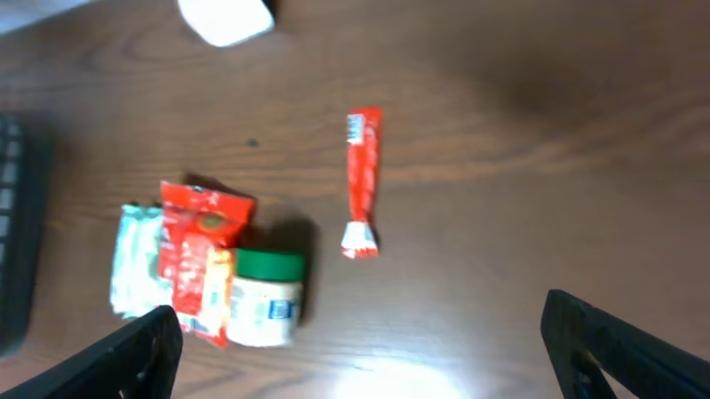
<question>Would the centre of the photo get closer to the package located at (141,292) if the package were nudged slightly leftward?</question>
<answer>No</answer>
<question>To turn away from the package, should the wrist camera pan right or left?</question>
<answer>Right</answer>
